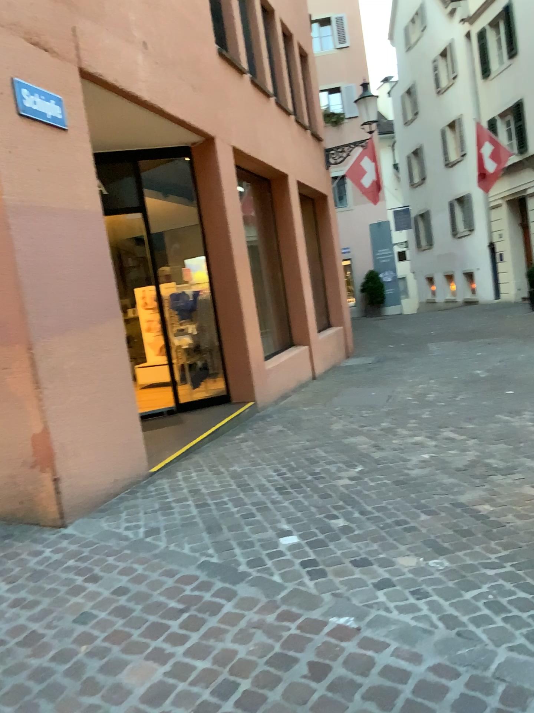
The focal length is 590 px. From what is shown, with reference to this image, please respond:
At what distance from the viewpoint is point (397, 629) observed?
208cm

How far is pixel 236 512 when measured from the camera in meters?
3.36

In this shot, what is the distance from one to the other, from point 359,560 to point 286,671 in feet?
2.61

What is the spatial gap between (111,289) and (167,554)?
201 centimetres

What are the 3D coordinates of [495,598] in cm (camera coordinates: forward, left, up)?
(223, -86, -94)

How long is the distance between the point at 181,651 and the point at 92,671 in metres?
0.31

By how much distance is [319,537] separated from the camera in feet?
9.56

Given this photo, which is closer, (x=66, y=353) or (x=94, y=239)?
(x=66, y=353)

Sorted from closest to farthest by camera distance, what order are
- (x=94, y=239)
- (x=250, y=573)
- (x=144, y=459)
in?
1. (x=250, y=573)
2. (x=94, y=239)
3. (x=144, y=459)

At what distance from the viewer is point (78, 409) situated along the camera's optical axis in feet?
12.1

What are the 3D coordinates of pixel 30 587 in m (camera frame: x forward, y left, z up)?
(2.69, 1.06, -1.08)

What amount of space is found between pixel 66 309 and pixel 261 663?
8.05ft

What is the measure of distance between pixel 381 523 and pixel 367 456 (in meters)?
1.34

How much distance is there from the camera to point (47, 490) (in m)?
3.34

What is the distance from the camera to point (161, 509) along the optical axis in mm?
3498

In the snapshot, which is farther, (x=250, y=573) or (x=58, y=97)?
(x=58, y=97)

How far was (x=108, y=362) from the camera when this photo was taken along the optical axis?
4.02 m

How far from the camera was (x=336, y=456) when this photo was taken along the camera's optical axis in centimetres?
442

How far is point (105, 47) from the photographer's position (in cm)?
437

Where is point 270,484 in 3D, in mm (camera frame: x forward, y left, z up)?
(3830, -26, -876)

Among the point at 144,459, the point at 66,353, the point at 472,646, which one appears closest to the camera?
the point at 472,646

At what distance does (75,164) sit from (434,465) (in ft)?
10.3

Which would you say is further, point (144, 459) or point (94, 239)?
point (144, 459)
